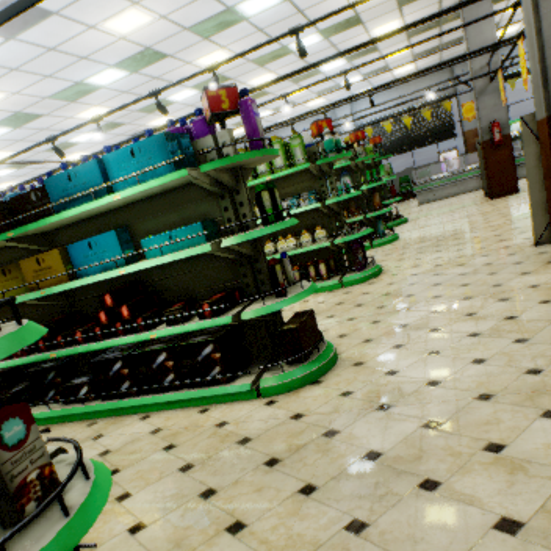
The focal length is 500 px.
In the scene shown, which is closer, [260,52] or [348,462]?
[348,462]

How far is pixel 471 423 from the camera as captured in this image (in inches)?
113

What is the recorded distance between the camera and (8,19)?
9.80 feet

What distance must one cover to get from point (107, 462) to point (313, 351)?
2.02m

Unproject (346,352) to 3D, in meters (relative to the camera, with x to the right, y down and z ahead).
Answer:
(0.67, 0.76, 4.73)

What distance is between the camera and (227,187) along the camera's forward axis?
4.48 m

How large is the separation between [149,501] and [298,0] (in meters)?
10.0

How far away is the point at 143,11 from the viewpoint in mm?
8660

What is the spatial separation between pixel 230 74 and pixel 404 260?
7844mm

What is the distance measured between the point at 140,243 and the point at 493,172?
1216 cm

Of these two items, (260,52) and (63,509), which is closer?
(63,509)

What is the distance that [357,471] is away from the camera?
2654 mm

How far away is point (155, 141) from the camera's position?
4026 millimetres

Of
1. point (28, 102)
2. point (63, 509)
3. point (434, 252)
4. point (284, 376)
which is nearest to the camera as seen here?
point (63, 509)

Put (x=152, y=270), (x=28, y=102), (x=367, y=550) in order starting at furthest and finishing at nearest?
(x=28, y=102)
(x=152, y=270)
(x=367, y=550)

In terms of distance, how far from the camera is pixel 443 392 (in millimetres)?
3382

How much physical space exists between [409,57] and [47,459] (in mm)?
19811

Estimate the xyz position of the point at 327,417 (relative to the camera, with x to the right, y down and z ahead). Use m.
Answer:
(0.36, 1.01, 3.44)

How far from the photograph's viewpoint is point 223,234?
4562mm

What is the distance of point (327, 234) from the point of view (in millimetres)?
8410

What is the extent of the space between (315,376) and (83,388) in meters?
2.35

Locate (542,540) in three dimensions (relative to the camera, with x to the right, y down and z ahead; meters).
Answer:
(1.02, 1.03, 1.88)
